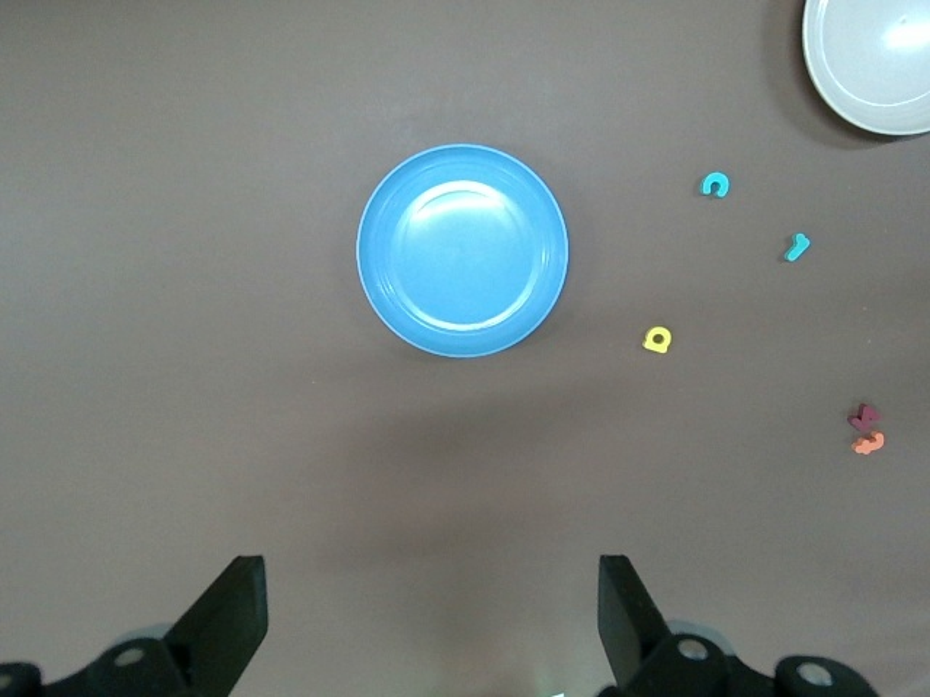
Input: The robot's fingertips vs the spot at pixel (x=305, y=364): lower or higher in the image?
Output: lower
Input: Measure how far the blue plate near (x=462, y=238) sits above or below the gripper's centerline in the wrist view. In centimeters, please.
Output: up 14.0
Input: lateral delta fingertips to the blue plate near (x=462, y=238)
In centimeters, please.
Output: right 0.3
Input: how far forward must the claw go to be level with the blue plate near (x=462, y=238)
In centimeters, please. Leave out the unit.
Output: 38.9
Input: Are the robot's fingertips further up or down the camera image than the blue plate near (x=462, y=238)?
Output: down
